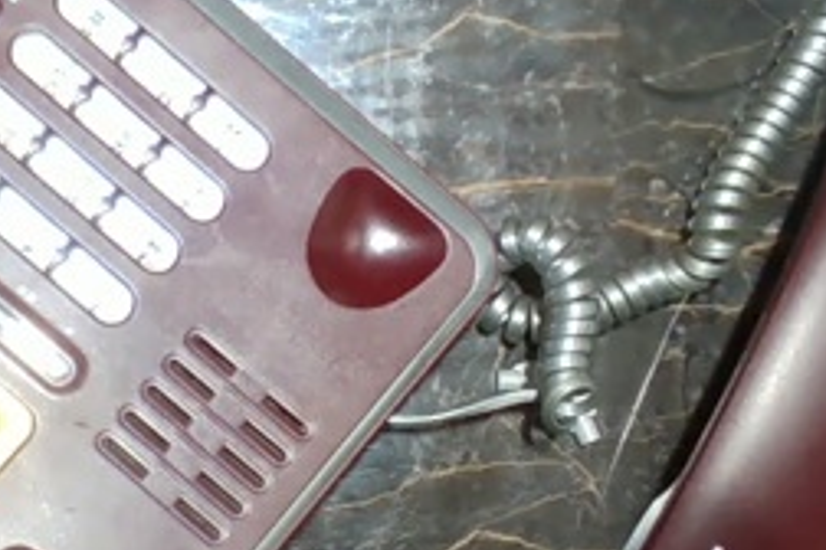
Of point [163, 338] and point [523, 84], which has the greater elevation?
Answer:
Point [163, 338].
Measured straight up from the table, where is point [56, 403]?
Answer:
About 4.9cm.
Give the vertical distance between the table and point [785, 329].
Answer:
About 3.3cm.
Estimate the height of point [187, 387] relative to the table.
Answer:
About 4.2cm.
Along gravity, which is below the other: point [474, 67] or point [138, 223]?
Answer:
Point [474, 67].
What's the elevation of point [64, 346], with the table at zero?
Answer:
About 4.6cm.
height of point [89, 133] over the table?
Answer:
About 3.6cm.
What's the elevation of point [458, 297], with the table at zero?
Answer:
About 3.0cm.
